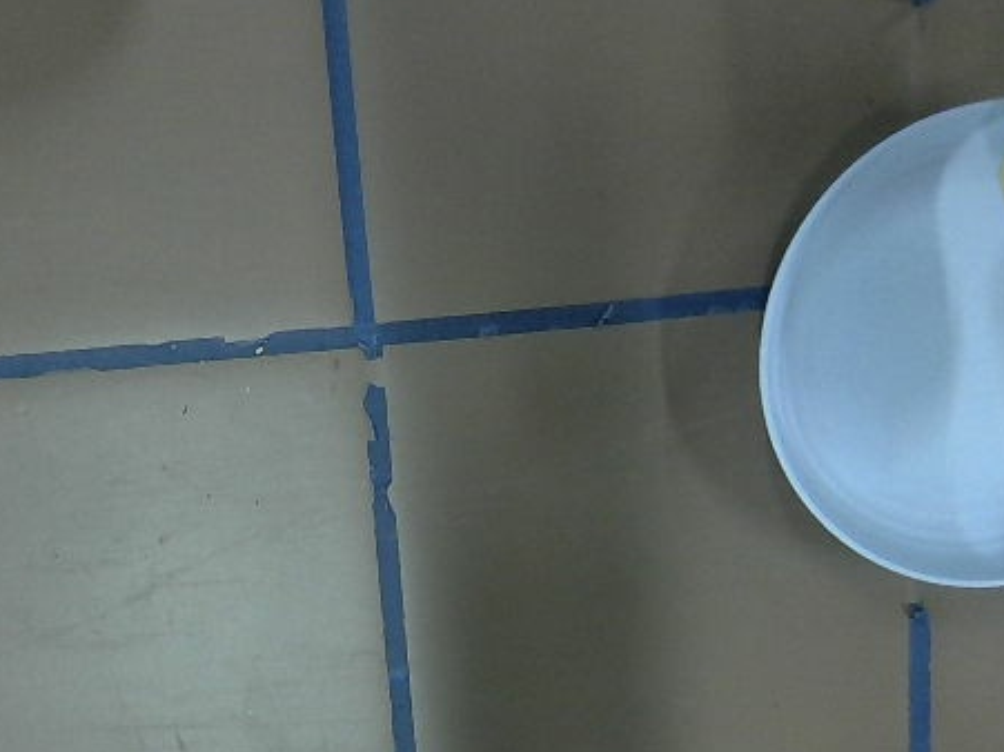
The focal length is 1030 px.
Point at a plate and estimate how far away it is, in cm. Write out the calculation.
Pixel: (902, 310)
Edge pixels: (882, 143), (945, 583)
Span in pixels = √((945 − 882)² + (583 − 143)²) = 444 px
Real span ≈ 18.7 cm
Depth = focal length × real span / span in pixels = 1030 × 18.7 / 444 = 43.4 cm
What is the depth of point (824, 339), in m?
0.447
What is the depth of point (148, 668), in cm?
48.2
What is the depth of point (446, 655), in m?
0.479
